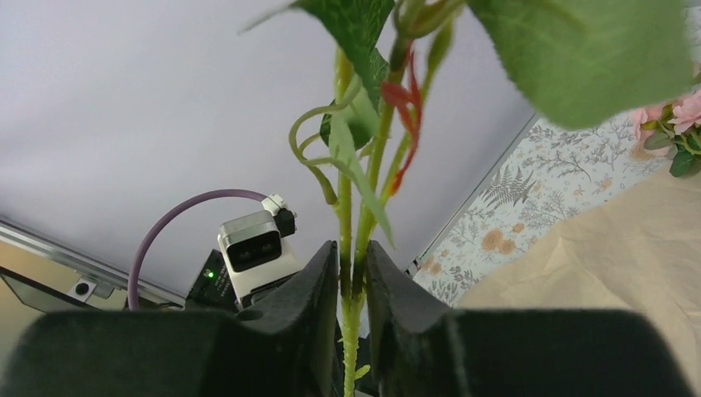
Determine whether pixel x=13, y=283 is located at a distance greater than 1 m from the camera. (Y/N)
N
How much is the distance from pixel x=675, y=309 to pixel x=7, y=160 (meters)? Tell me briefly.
Roughly 1.066 m in a straight line.
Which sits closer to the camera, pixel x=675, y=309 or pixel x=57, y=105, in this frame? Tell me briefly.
The nearer one is pixel x=675, y=309.
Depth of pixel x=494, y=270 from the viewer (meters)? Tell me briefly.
0.596 m or so.
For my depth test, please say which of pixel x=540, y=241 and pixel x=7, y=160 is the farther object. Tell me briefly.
Pixel x=7, y=160 is the more distant one.
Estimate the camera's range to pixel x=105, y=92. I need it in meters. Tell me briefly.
I'd say 0.663 m.
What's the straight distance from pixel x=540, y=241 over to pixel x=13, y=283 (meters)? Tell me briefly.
approx 0.933 m
